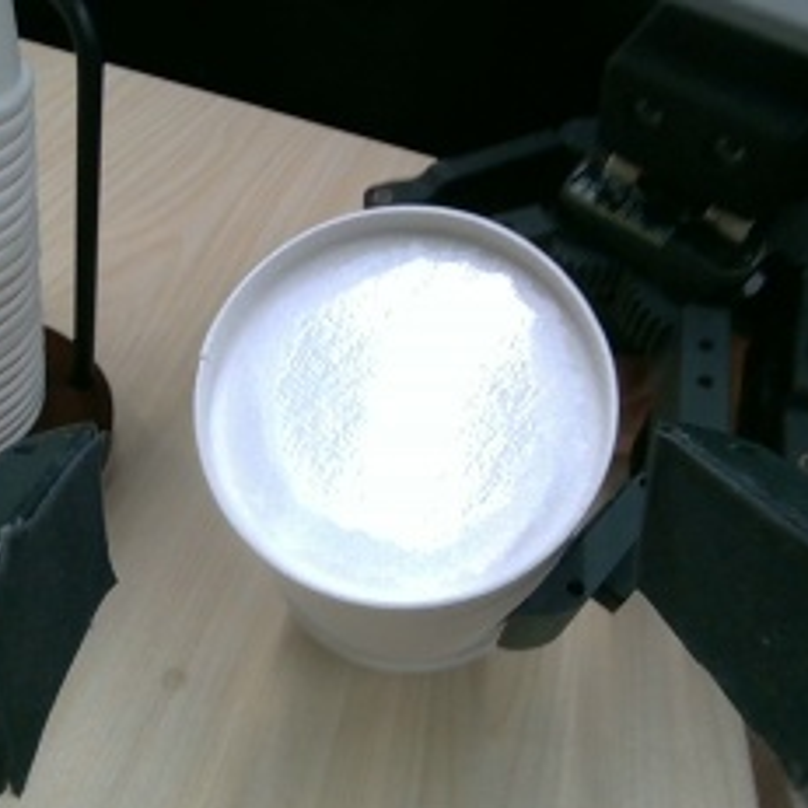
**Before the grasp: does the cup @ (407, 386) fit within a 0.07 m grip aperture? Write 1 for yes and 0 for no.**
1

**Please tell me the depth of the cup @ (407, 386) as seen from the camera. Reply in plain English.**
Around 0.098 m.

